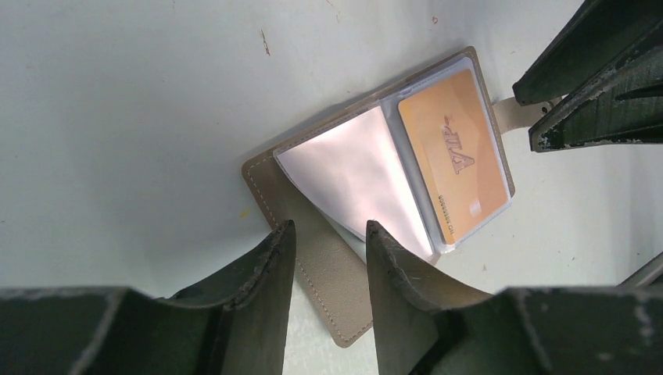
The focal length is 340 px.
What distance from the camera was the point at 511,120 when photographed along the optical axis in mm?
231

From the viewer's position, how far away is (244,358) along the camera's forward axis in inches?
2.54

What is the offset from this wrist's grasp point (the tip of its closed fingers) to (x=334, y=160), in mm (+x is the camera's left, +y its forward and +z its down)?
(-2, 18, -32)

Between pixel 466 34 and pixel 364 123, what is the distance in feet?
0.320

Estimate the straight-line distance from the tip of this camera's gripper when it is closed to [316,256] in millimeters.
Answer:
24

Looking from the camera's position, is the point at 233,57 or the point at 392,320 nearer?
the point at 392,320

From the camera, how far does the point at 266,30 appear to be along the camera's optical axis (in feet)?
0.483

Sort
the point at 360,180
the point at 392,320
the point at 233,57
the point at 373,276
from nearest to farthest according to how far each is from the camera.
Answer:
the point at 392,320
the point at 373,276
the point at 233,57
the point at 360,180

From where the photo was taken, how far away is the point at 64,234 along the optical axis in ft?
0.383

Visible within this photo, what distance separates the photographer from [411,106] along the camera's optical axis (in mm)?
175

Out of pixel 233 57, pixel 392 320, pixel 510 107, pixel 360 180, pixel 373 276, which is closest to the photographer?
pixel 392 320

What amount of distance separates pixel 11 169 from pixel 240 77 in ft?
0.278

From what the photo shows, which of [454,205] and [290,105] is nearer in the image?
[290,105]

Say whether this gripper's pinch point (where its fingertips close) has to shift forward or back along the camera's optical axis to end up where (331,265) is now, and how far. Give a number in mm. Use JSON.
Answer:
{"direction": "forward", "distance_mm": 21}

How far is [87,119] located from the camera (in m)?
0.118

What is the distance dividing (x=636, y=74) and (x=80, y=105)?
20.0 centimetres

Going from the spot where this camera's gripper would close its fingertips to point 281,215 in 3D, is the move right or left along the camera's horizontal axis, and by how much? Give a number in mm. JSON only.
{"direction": "left", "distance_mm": 22}

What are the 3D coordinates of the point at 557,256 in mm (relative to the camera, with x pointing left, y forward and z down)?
(-184, 274, 56)

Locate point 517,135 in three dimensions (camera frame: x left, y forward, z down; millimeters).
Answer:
(-132, 239, -38)

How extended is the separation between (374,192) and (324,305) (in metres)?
0.063

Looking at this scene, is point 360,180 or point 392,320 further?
point 360,180

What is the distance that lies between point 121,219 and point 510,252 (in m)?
0.243

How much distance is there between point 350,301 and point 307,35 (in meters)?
0.134

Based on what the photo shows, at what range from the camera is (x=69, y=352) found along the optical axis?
30 millimetres

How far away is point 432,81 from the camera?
18.1cm

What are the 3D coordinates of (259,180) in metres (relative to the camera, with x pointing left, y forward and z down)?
(0.033, 0.150, -0.004)

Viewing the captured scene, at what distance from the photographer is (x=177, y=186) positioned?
0.438 feet
